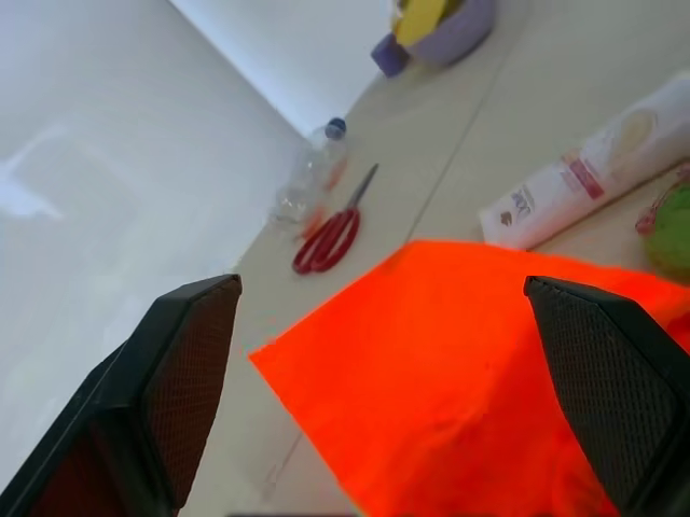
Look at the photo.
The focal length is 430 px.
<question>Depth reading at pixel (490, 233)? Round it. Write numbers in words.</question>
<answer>Twenty-seven centimetres.</answer>
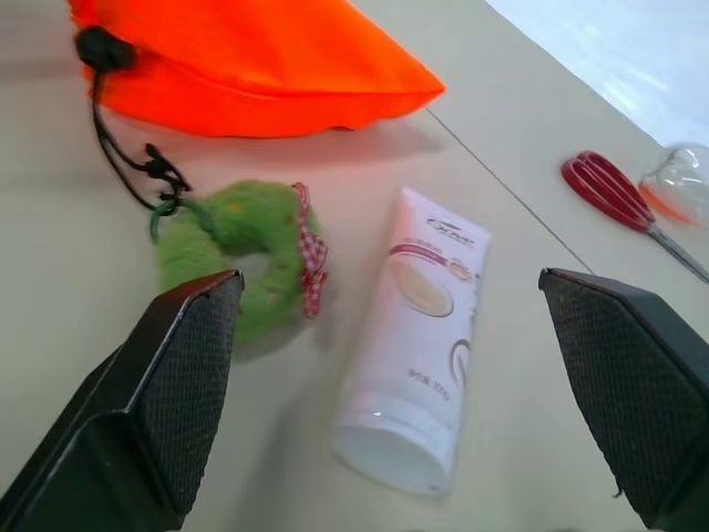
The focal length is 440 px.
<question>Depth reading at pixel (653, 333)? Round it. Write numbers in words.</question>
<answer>Seven centimetres.</answer>
